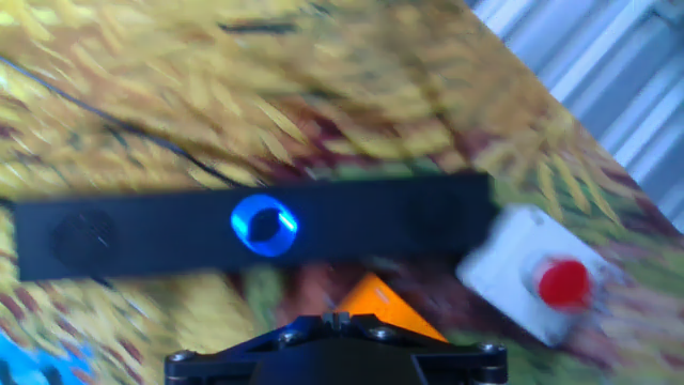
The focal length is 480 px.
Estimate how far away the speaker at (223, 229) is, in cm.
32.2
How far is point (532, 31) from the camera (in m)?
0.41
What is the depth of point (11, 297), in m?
0.36
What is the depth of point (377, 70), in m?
0.39
